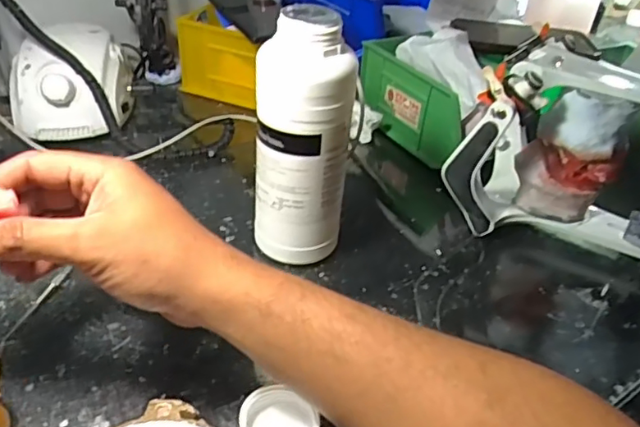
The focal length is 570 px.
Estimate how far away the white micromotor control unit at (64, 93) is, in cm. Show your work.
Endpoints: (9, 81), (131, 81)
True size ≈ 12.5 cm
Size in pixels = 131 − 9 = 122 px
Distance from the camera = focal length × true size / size in pixels = 570 × 12.5 / 122 = 58.4 cm
